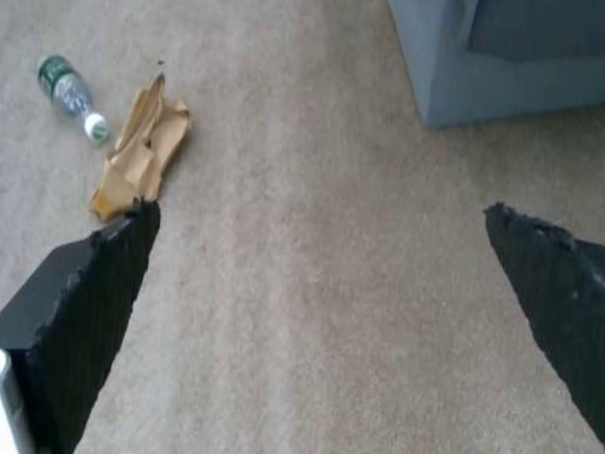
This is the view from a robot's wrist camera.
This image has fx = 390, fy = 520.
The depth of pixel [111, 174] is 20.9in.
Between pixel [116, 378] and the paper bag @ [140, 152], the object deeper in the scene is the paper bag @ [140, 152].
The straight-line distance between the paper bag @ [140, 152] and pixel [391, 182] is 14.1in.
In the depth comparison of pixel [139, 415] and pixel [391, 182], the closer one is pixel [139, 415].
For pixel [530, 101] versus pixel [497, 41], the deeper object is pixel [530, 101].
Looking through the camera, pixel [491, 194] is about 20.2in away.
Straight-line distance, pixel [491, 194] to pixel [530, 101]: 4.6in.
